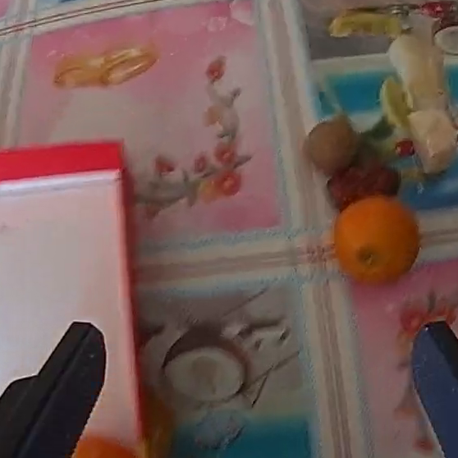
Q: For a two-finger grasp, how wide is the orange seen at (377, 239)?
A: About 0.031 m, judging by the image.
